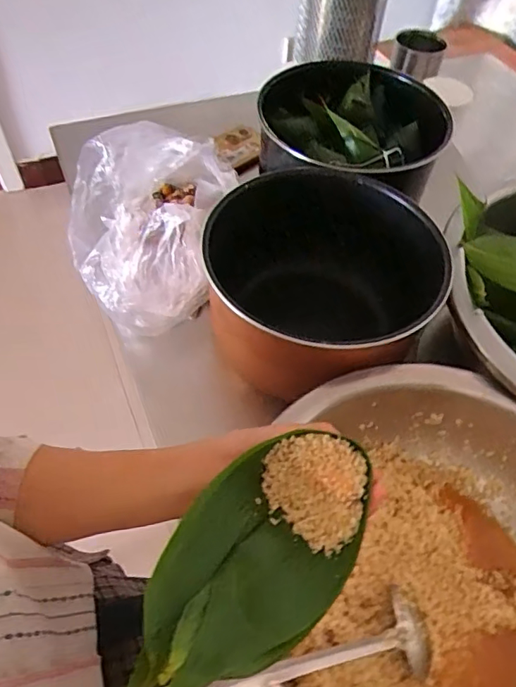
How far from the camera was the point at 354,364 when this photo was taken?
1.503ft

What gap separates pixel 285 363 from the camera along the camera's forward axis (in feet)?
1.530

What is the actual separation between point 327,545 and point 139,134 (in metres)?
0.542

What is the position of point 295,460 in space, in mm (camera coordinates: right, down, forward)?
(24, 75, 333)

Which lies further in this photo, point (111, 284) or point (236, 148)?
point (236, 148)

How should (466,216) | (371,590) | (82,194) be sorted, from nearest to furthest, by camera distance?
(371,590), (466,216), (82,194)

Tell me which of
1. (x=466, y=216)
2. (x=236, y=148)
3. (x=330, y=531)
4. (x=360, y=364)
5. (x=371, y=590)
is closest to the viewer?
(x=330, y=531)

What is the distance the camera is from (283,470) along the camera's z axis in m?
0.335

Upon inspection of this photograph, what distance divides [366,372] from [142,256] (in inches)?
9.92

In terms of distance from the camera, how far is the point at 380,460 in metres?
0.491

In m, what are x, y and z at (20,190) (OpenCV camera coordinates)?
(-0.787, -0.507, 1.731)

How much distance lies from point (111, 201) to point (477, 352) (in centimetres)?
46.4

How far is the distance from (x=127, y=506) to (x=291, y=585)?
4.73 inches

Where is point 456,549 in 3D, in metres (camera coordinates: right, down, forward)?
(0.172, 0.179, 0.454)

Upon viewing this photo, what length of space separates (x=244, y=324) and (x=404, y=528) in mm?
223

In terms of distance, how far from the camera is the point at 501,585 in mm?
446

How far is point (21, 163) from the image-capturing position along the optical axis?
1.631m

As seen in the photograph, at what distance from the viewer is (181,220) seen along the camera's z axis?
496mm

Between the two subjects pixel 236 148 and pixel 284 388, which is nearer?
pixel 284 388

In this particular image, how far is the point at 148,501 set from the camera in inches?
13.37

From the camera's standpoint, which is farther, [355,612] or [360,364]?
[360,364]

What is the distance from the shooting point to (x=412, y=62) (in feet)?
2.649

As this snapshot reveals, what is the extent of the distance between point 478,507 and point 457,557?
64 mm
